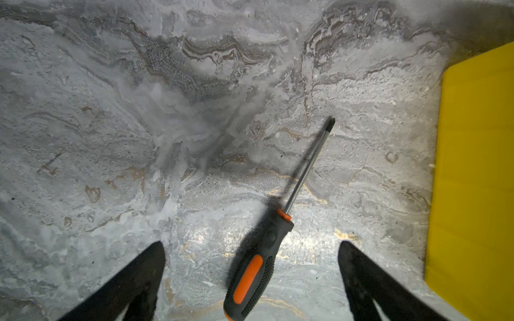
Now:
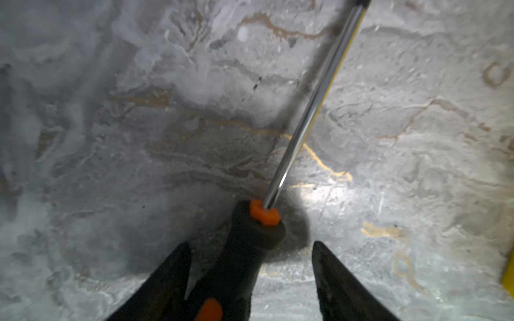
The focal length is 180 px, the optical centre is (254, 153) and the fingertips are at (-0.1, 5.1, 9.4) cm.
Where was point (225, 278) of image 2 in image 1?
[265, 246]
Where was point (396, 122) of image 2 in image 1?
[347, 176]
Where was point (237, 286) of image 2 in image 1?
[271, 251]
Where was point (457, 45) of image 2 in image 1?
[370, 143]
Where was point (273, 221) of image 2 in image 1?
[288, 218]
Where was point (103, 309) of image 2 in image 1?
[188, 271]
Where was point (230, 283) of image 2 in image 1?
[267, 246]
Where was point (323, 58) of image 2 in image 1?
[313, 146]
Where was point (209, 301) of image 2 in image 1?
[256, 255]
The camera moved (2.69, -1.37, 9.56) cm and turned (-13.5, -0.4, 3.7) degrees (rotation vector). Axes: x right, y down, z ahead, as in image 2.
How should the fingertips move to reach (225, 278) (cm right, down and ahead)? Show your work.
In image 1: (265, 246)
Lens distortion: small
Corrected for the turn = (265, 246) rotated by (13.5, 0.4, -3.7) degrees = (269, 197)
Parallax in y = 197 - 278 = -81 px
Pixels from centre = 197 - 153 = 44 px
Depth = (focal length · move down - pixels from centre · move ahead) / parallax = (180 · (-1.37) - 44 · 9.56) / (-81) = (-246.6 - 420.64) / (-81) = -667.24 / (-81) = 8.2 cm
Right of the camera ≈ -1.3 cm
Down from the camera ≈ 5.4 cm
From the fingertips = (right, down, depth) - fingertips = (-1.3, 5.4, 8.2) - (-0.1, 5.1, 9.4) = (-1.2, 0.3, -1.2) cm
Between the fingers? yes
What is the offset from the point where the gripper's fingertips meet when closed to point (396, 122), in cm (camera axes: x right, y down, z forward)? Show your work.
In image 1: (347, 176)
Lens distortion: small
Corrected for the turn = (347, 176) rotated by (13.5, 0.4, -3.7) degrees = (349, 127)
Parallax in x = 349 - 396 = -47 px
Pixels from centre = 349 - 254 = 95 px
Depth = (focal length · move right - pixels from centre · move ahead) / parallax = (180 · 2.69 - 95 · 9.56) / (-47) = (484.2 - 908.2) / (-47) = -424 / (-47) = 9.0 cm
Right of the camera ≈ 7.2 cm
Down from the camera ≈ -1.4 cm
From the fingertips = (right, down, depth) - fingertips = (7.2, -1.4, 9.0) - (-0.1, 5.1, 9.4) = (7.3, -6.5, -0.4) cm
Between the fingers? no
